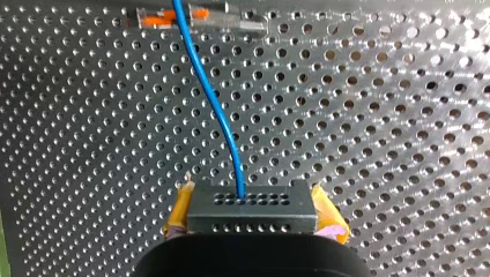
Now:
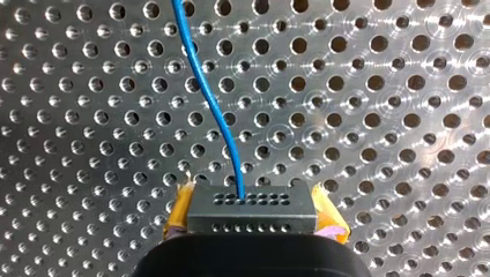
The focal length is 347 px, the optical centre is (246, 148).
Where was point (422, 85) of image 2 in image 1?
[365, 195]
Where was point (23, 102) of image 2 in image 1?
[134, 169]
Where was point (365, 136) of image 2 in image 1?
hidden
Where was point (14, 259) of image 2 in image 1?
[111, 258]
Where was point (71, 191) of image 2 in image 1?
[154, 222]
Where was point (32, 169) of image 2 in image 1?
[133, 207]
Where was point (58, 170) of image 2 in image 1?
[148, 210]
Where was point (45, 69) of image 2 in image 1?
[150, 154]
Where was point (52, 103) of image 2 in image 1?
[151, 172]
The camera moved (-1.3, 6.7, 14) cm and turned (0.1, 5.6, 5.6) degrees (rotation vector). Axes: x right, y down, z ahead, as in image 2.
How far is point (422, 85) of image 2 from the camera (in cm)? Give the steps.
Match in image 1: (365, 195)
Lens distortion: small
Without the rotation = (365, 195) rotated by (-0.1, -5.6, -5.6) degrees = (332, 184)
Shift in y = 184 - 85 = 99 px
Pixels from centre = 184 - 148 = 36 px
Depth = (focal length × move down - pixels from centre × move ahead) / shift = (347 × 6.7 - 36 × 14) / 99 = (2324.9 - 504) / 99 = 1820.9 / 99 = 18.4 cm
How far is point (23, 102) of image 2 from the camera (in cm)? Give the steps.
Match in image 1: (134, 169)
Lens distortion: small
Without the rotation = (134, 169) rotated by (-0.1, -5.6, -5.6) degrees = (98, 183)
Shift in y = 183 - 102 = 81 px
Pixels from centre = 183 - 148 = 35 px
Depth = (focal length × move down - pixels from centre × move ahead) / shift = (347 × 6.7 - 35 × 14) / 81 = (2324.9 - 490) / 81 = 1834.9 / 81 = 22.7 cm
